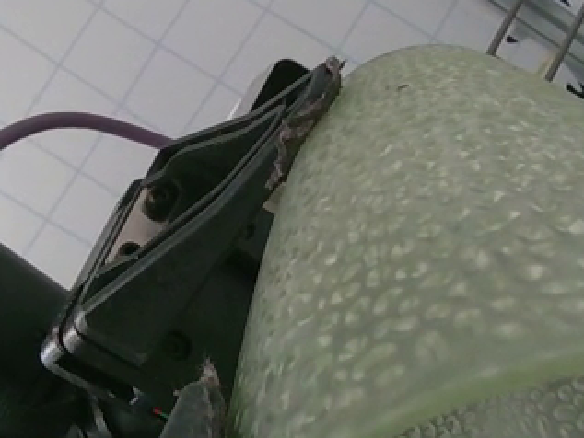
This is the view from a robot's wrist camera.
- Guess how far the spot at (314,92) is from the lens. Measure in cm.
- around 15.4 centimetres
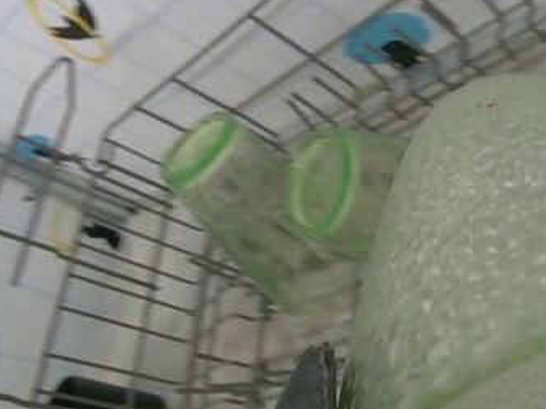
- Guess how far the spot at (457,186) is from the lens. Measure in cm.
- around 9.6 centimetres
